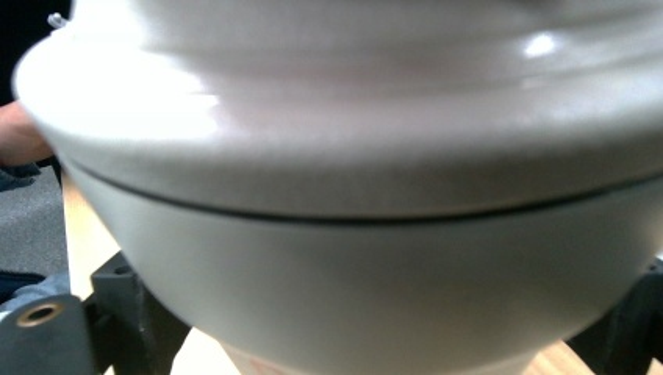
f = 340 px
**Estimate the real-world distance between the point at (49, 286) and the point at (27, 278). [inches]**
1.6 in

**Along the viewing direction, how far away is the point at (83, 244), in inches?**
11.7 in

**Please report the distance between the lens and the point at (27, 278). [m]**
0.367 m

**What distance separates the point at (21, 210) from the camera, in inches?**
53.3 in

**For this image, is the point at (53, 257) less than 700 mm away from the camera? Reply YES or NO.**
NO

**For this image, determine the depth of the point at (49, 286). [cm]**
35.0 cm

